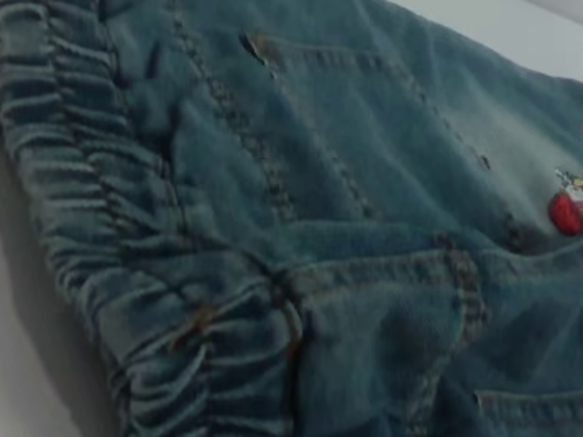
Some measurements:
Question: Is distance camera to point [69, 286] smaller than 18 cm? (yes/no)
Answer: no

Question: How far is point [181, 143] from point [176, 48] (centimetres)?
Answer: 5.3 cm

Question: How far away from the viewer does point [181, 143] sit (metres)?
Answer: 0.308 m

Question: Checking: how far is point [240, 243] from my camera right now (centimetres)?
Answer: 28.8 cm

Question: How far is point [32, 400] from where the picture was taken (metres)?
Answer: 0.229 m

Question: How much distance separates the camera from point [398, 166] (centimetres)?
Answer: 39.9 cm

